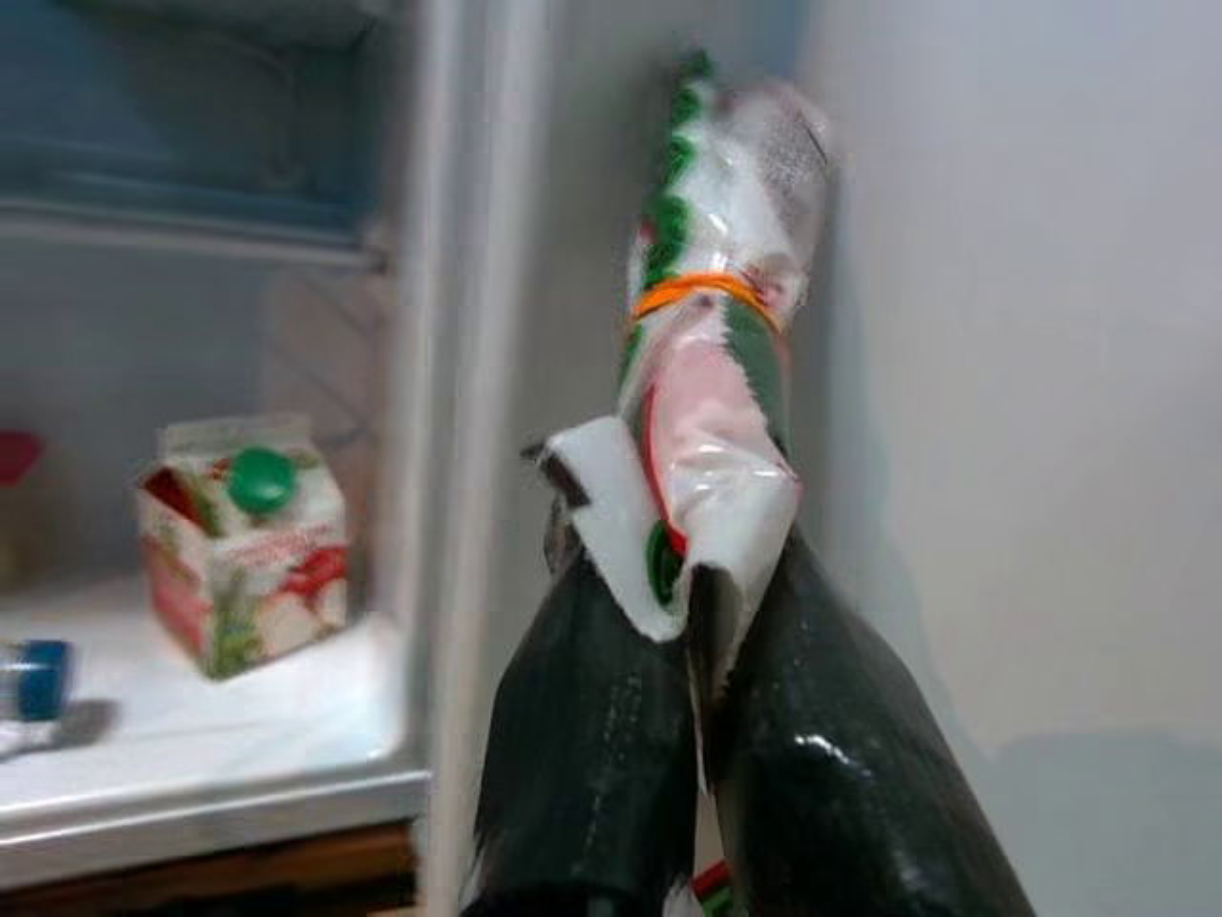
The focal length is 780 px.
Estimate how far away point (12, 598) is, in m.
0.372
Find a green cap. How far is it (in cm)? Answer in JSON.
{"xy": [260, 476], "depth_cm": 34.2}
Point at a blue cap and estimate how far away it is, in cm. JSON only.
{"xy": [44, 660], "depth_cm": 30.5}
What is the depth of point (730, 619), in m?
0.064
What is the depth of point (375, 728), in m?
0.323
